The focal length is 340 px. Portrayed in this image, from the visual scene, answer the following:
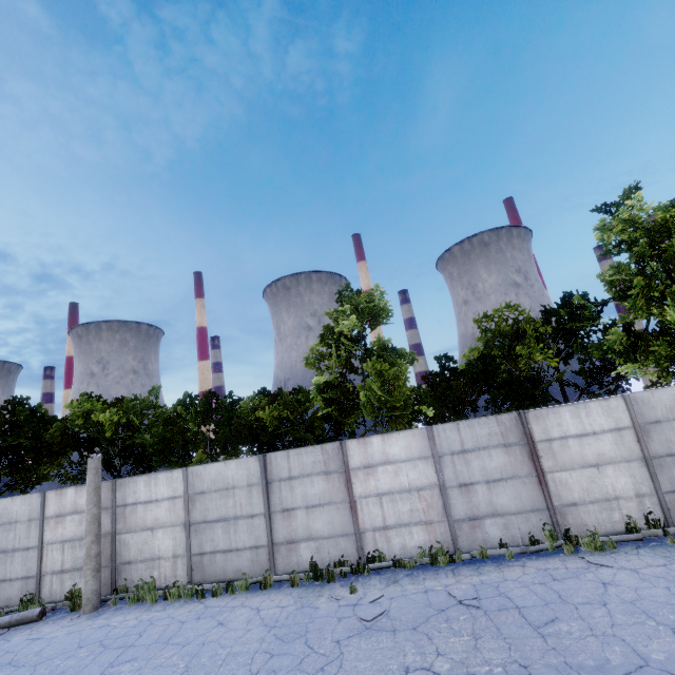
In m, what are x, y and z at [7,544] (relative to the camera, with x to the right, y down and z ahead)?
(-12.32, 7.75, 12.62)

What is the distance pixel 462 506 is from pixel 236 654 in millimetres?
6936

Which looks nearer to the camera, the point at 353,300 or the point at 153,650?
the point at 153,650

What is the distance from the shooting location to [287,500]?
11359mm

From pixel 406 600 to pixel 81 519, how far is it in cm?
1183

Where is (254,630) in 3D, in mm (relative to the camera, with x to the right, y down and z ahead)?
(-1938, 6849, 7898)

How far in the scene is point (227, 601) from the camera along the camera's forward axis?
31.6ft

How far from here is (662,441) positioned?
9766 millimetres

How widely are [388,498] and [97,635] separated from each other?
8.67 m

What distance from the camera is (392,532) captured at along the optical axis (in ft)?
34.6

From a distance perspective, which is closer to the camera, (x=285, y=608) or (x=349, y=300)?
(x=285, y=608)

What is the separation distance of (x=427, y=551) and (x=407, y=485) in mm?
1890

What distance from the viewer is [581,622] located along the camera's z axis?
624cm

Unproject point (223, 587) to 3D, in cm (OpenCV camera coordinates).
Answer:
(-358, 783, 1055)

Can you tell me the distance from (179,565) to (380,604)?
726 cm

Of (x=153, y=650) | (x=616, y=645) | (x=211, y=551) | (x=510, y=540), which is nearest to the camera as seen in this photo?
(x=616, y=645)

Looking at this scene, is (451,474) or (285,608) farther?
(451,474)

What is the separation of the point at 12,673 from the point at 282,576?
252 inches

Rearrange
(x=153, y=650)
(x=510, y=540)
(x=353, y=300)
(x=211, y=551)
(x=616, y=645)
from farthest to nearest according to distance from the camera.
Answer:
(x=353, y=300) → (x=211, y=551) → (x=510, y=540) → (x=153, y=650) → (x=616, y=645)

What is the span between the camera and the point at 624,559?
8.17m

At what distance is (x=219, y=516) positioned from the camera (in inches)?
453

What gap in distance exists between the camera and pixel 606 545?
28.4 ft

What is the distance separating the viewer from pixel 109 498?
40.5ft
